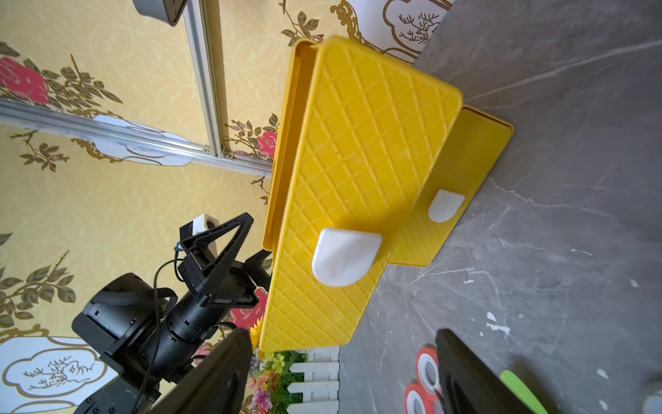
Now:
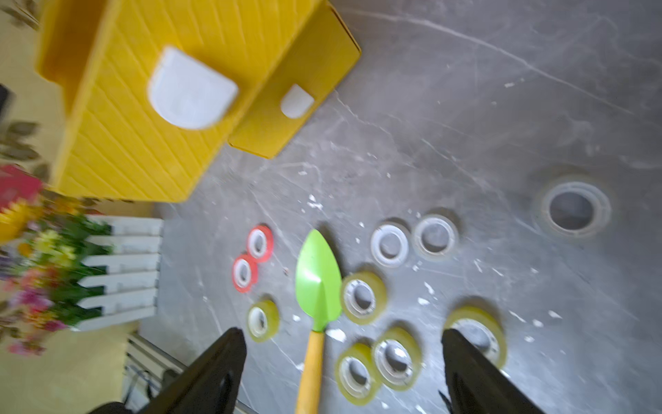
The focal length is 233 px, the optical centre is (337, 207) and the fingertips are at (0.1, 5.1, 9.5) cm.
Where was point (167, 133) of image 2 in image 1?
[330, 290]
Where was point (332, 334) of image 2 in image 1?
out of view
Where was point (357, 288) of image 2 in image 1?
out of view
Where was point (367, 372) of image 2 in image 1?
out of view
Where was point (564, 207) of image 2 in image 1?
out of view
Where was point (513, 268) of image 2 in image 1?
out of view
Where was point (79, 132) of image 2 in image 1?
[271, 305]
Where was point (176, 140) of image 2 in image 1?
[337, 293]
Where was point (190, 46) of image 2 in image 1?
[339, 219]
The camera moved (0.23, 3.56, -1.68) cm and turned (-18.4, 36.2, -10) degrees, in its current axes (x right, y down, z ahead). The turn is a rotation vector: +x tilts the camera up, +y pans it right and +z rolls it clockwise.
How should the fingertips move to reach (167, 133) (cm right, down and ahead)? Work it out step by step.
Same point in image 1: (330, 290)
Lens distortion: small, but non-square pixels can throw off triangulation
Depth by eye ≈ 14.0 cm
Right of the camera ≈ -10.2 cm
Down from the camera ≈ -4.2 cm
From the fingertips = (right, down, depth) − fingertips = (-10.2, -4.2, 14.0) − (0.1, 5.1, 9.5) = (-10.3, -9.3, 4.5) cm
Would closing now pinch that exact spot? no
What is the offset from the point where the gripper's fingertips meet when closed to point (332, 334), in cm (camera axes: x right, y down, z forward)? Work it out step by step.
Same point in image 1: out of view, so can't triangulate
Depth by eye ≈ 27.6 cm
Right of the camera ≈ -0.6 cm
Down from the camera ≈ 14.0 cm
From the fingertips = (right, down, depth) − fingertips = (-0.6, 14.0, 27.6) − (0.1, 5.1, 9.5) = (-0.7, 8.9, 18.1) cm
Would closing now pinch that exact spot? no
